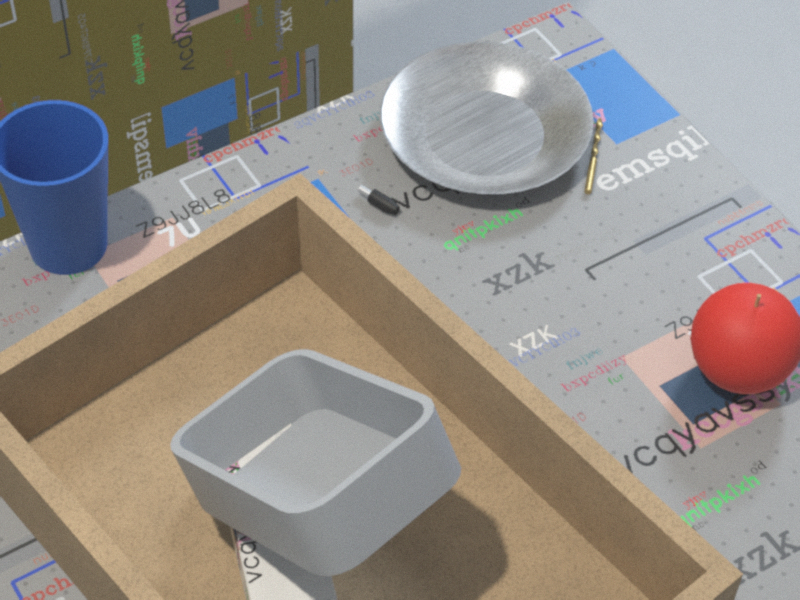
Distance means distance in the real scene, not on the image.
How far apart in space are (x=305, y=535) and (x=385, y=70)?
148.0cm

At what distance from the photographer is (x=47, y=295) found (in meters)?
1.160

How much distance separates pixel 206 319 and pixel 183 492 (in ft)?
0.414

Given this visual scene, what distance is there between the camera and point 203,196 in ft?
3.993

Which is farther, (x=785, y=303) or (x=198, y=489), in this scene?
(x=785, y=303)

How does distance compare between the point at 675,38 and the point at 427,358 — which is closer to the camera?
the point at 427,358

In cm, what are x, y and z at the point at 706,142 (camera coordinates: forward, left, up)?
(125.9, -21.7, 11.2)

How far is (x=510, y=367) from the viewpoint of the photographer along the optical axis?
3.403 feet

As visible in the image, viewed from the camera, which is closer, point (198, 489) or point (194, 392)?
point (198, 489)

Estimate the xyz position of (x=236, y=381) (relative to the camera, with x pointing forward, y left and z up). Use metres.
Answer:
(1.116, 0.103, -0.051)

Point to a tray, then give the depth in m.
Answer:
(318, 459), 1.009 m

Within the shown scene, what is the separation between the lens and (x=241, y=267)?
1127mm

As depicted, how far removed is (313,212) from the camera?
1.112 metres

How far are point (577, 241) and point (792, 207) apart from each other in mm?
1056

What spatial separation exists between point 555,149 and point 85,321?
1.205 feet

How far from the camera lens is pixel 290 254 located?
1.156 m

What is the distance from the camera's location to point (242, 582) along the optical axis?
1022 millimetres

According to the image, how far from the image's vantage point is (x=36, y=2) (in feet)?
4.965
